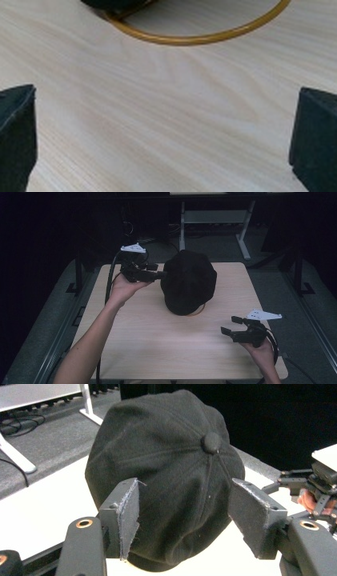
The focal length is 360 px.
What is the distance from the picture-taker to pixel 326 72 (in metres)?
0.22

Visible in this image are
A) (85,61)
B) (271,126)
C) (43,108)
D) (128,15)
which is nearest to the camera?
(271,126)

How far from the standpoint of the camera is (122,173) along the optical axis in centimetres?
19.3

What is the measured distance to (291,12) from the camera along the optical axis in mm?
259

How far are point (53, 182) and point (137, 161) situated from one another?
48 mm

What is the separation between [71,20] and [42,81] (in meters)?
0.07

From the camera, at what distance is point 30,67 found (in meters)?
0.26

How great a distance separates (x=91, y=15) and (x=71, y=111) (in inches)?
3.87

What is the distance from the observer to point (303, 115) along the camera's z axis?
101 mm

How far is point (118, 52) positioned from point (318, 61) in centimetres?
12.9

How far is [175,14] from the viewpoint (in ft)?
0.90

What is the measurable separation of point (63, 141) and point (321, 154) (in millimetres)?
153

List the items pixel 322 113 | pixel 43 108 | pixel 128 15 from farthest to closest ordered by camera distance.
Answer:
pixel 128 15, pixel 43 108, pixel 322 113

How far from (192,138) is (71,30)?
13.9 cm

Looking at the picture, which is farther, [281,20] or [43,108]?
[281,20]

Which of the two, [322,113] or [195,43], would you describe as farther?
[195,43]

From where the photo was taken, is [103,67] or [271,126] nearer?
[271,126]

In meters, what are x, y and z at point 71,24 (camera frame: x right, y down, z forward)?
(-0.079, -0.058, 0.282)

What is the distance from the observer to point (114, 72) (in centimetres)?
24.2

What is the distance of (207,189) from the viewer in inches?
7.18

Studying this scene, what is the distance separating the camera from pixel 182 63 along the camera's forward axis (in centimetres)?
23.9

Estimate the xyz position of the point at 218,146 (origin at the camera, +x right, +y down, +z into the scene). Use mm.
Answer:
(26, 27, 197)

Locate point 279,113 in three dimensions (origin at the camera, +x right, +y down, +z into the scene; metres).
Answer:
(0.060, 0.009, 0.206)
